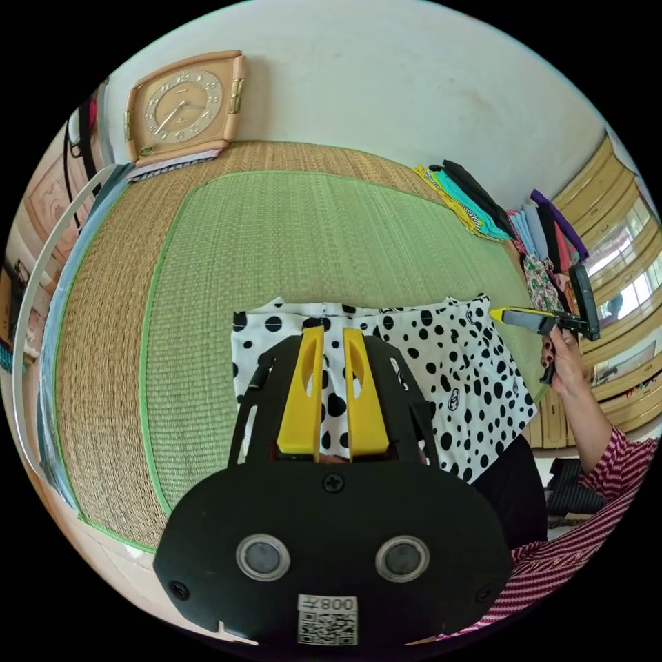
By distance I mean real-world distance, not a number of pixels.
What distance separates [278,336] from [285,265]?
149 mm

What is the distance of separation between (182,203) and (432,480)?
62.1 centimetres

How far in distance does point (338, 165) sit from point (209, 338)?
691 mm

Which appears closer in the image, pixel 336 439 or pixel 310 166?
pixel 336 439

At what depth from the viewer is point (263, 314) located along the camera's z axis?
0.269 metres

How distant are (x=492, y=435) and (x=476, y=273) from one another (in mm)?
500

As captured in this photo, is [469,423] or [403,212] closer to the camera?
[469,423]

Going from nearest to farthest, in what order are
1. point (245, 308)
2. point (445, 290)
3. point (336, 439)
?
point (336, 439), point (245, 308), point (445, 290)

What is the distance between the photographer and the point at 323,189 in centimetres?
44.6

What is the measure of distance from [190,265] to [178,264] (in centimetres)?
3.0

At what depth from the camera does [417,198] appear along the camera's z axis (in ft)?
1.920

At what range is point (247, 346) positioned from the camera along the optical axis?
258mm

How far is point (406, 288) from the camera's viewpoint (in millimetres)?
399

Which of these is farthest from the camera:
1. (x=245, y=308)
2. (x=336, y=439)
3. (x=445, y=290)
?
(x=445, y=290)

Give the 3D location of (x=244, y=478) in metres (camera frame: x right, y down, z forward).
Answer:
(-0.028, 0.044, 0.046)

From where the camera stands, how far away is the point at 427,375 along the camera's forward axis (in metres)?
0.326

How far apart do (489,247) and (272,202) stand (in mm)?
906

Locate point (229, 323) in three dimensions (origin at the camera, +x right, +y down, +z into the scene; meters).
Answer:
(-0.167, -0.021, 0.280)

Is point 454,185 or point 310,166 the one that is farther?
point 454,185

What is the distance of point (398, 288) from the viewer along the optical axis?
0.392 meters

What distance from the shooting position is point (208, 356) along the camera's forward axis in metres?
0.258

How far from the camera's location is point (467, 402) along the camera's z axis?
328 mm

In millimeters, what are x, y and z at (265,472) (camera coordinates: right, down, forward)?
(-21, 42, 49)
